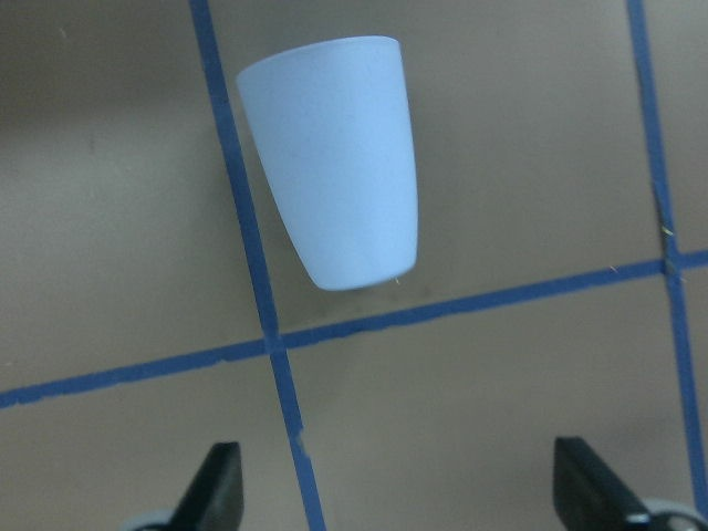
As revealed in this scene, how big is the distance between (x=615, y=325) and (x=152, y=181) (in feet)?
0.931

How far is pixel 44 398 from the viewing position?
29.3cm

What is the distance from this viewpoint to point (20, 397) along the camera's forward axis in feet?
0.958

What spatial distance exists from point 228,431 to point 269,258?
0.345ft

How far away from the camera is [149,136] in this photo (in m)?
0.283

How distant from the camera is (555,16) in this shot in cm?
28.7

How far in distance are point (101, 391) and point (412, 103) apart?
0.243 m

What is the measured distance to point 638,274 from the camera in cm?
30.5

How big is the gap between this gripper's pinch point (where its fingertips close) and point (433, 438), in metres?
0.159

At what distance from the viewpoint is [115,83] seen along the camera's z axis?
0.918 feet

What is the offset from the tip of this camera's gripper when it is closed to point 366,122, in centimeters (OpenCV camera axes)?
(-0.8, -12.1, 6.4)

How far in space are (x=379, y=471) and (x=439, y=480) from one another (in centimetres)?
3.7

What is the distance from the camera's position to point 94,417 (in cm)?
29.5

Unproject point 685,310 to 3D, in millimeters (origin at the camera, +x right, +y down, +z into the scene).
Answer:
(197, 29, 309)

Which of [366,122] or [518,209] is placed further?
[518,209]

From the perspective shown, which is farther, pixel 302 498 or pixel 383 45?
pixel 302 498

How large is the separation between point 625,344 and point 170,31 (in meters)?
0.319

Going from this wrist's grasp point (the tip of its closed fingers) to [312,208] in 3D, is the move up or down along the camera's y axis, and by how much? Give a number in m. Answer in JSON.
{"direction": "up", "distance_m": 0.085}

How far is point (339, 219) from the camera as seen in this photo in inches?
9.20

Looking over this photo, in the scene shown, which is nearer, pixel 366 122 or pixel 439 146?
pixel 366 122

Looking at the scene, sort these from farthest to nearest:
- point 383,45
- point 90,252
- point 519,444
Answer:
point 519,444
point 90,252
point 383,45

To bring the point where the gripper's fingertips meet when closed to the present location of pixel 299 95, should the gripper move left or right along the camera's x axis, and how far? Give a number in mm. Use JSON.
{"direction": "left", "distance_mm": 37}

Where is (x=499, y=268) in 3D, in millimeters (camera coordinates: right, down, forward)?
(82, 4, 301)

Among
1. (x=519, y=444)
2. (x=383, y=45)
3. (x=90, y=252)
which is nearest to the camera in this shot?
(x=383, y=45)

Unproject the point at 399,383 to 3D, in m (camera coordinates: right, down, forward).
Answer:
(0.023, 0.072, 0.304)

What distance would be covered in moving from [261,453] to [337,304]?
9.9cm

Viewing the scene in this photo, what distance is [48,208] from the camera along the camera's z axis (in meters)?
0.284
